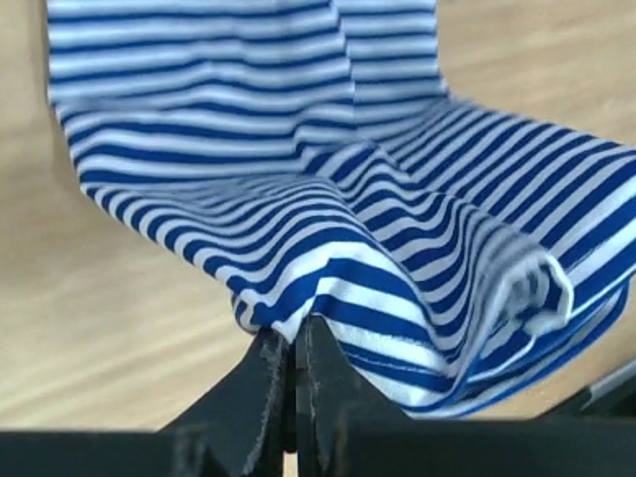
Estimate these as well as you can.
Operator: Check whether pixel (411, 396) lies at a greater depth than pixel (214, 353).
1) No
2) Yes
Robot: 1
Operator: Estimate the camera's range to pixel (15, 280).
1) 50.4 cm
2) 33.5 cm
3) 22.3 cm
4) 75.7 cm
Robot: 3
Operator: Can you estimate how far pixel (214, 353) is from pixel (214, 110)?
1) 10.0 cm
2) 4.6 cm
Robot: 1
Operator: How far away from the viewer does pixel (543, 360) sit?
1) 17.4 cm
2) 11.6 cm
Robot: 1
